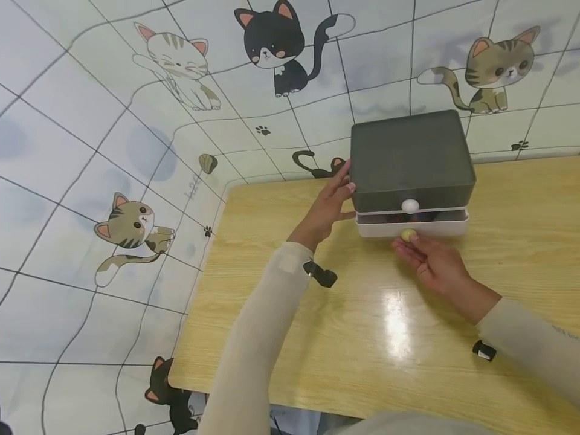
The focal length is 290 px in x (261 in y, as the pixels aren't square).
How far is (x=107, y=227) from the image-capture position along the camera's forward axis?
52.3 cm

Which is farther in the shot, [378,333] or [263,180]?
[263,180]

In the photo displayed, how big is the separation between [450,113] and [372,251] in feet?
1.121

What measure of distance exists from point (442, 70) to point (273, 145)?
1.278 feet

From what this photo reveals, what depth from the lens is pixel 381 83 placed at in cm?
54.5

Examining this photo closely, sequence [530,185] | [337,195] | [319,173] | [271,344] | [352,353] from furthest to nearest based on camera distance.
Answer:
[319,173] > [530,185] > [352,353] > [337,195] > [271,344]

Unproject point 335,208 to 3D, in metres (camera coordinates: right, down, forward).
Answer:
(0.076, -0.016, 0.480)

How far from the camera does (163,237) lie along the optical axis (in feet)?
2.085

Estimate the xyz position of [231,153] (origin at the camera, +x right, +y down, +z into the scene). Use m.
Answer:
(-0.153, -0.188, 0.769)

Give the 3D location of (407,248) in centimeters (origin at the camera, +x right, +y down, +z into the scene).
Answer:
(21.9, 6.4, 52.4)

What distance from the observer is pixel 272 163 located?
2.596 ft

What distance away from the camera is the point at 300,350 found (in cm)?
55.9

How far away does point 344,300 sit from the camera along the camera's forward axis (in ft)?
1.964

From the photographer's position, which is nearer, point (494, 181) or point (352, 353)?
point (352, 353)

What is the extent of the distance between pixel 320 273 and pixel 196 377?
0.399 metres

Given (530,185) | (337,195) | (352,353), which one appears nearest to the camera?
(337,195)

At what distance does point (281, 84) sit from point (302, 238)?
1.092 feet

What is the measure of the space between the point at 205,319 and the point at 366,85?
66.3cm

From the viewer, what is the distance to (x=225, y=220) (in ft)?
2.707

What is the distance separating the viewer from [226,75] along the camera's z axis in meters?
0.541

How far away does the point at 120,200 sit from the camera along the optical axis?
54.5cm

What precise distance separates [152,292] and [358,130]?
1.848ft

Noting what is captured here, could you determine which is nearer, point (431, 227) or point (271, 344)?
point (271, 344)
